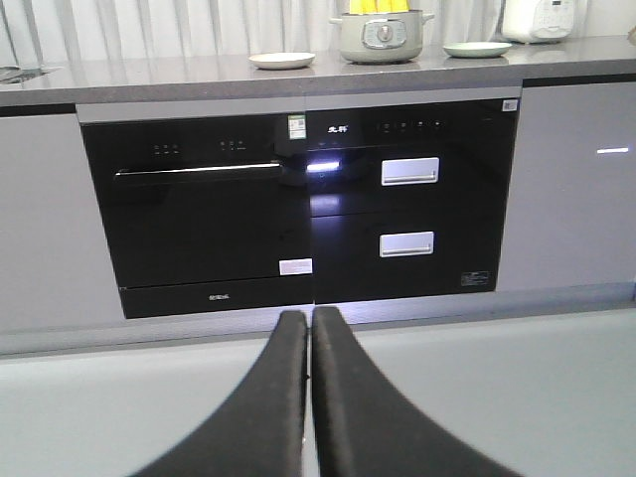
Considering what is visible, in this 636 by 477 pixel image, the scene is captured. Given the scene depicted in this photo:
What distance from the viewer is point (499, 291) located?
1.610 m

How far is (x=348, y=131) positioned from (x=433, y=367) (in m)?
0.723

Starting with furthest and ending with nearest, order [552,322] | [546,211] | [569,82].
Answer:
[552,322] > [546,211] > [569,82]

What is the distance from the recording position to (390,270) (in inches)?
60.89

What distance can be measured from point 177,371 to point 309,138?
2.586 ft

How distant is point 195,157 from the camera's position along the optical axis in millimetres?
1338

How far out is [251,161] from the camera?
135.6 cm

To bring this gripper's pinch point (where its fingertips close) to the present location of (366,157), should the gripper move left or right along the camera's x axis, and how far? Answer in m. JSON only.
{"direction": "right", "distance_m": 0.167}

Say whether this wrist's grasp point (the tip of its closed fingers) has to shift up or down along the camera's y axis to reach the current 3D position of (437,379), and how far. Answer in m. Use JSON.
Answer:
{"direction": "down", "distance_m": 0.424}

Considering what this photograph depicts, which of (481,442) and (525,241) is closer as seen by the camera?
(481,442)

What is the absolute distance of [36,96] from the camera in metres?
1.240

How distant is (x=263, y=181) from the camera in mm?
1379

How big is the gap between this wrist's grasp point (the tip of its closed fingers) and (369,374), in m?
0.036

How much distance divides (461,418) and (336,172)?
0.721 metres

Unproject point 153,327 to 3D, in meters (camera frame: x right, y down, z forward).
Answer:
(-0.484, 0.347, 1.564)

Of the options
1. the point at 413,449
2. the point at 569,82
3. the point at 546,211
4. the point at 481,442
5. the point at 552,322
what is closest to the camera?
the point at 413,449

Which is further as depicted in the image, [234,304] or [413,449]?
[234,304]

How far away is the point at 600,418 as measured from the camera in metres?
1.234

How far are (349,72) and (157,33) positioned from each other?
0.854 metres

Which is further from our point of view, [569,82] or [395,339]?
[395,339]

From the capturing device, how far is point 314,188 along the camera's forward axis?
4.607 feet

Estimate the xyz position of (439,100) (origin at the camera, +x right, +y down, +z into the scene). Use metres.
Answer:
(0.358, -0.315, 1.328)

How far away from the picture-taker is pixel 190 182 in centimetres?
135.5

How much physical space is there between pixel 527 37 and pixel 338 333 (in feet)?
6.149

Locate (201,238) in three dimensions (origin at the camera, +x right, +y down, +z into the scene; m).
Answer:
(-0.307, 0.059, 1.434)

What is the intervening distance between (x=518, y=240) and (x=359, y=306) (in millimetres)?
534

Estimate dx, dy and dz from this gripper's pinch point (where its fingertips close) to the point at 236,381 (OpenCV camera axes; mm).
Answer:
(-203, 439, 1298)
